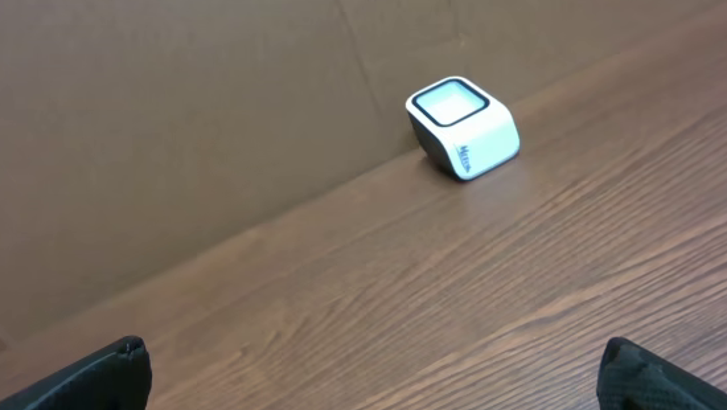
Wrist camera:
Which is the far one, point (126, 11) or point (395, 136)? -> The farther one is point (395, 136).
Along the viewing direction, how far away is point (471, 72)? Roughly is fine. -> Somewhere near 0.63 m.
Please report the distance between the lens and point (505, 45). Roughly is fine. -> 0.63 m or so.
